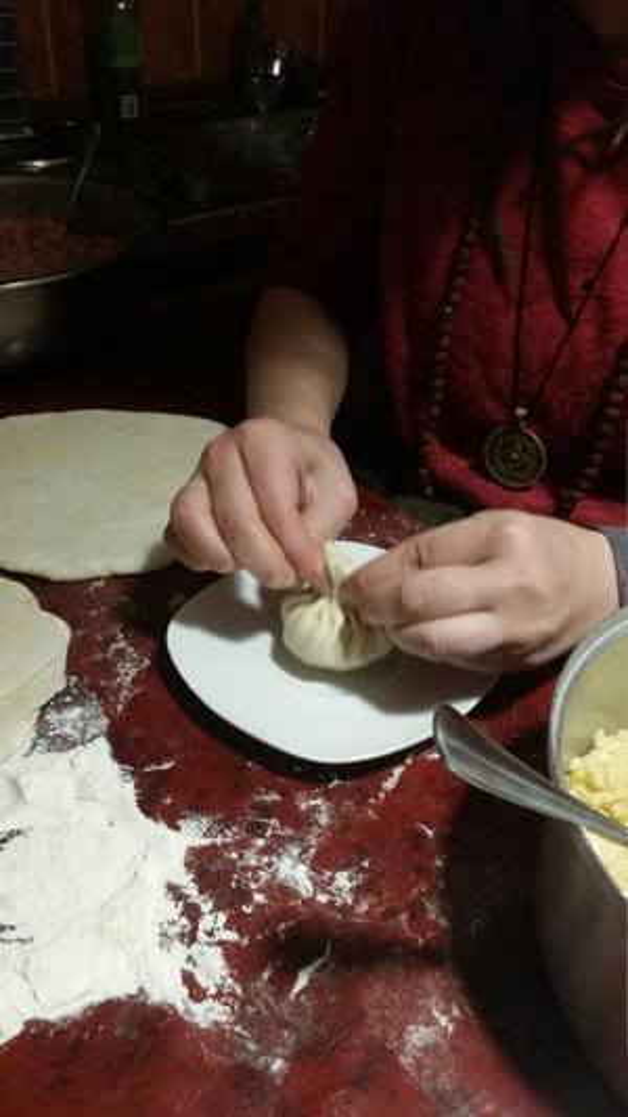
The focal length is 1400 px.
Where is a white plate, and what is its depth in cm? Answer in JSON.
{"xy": [298, 690], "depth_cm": 81.0}
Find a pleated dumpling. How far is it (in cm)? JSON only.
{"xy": [329, 623], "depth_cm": 80.7}
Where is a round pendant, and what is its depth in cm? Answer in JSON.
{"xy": [513, 455], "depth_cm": 98.4}
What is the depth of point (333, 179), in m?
1.03
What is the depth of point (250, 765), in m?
0.79
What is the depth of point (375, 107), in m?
1.00
